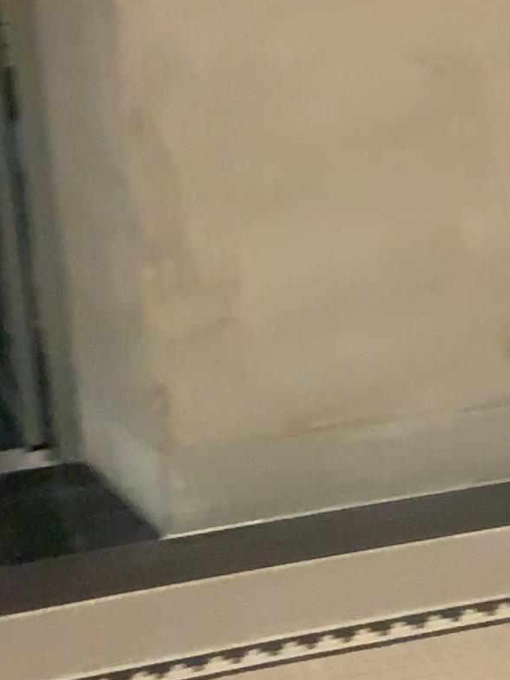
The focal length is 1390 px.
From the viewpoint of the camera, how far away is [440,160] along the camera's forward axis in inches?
133

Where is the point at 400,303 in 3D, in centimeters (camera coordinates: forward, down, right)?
(347, -9, 36)

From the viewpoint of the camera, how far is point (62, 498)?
148 inches

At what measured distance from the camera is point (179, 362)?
11.1 feet

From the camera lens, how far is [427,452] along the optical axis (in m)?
3.62

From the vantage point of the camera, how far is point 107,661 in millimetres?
2930

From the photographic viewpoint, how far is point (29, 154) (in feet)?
11.7

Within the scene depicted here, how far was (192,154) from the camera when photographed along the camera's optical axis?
3237mm

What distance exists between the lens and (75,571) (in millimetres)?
3327

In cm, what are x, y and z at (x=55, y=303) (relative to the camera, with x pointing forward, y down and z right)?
(376, -10, -54)

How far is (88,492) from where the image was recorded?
12.5 feet
